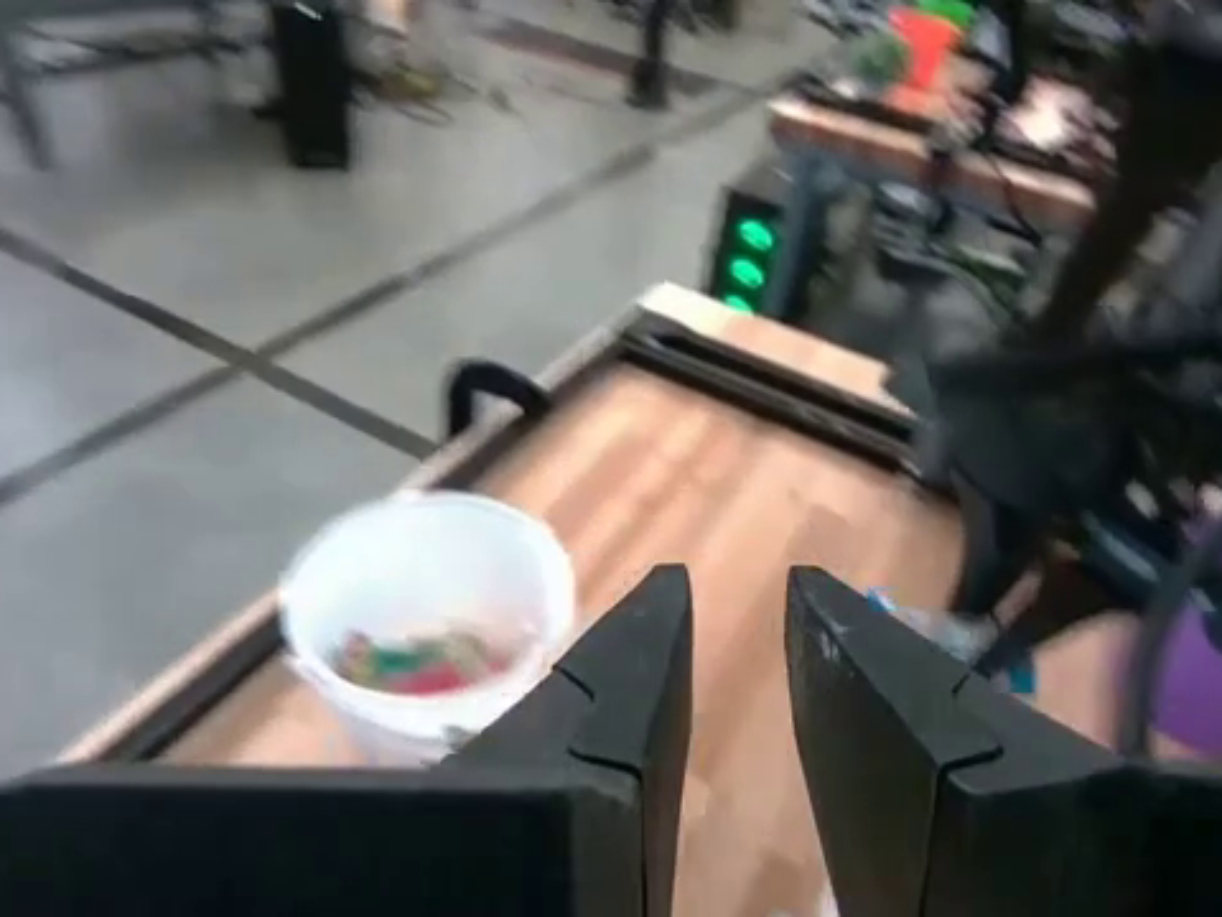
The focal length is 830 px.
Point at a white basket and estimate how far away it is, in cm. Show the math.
Position in the image: (434, 625)
Opposite edges: (332, 703), (522, 512)
Span in the image = sqrt((522 - 332)**2 + (703 - 512)**2) = 269 px
Actual span ~ 15.0 cm
Distance = focal length * actual span / span in the image = 830 * 15.0 / 269 = 46.3 cm
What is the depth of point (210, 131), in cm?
336.9
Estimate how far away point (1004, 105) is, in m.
1.674
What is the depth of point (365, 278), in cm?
265.3
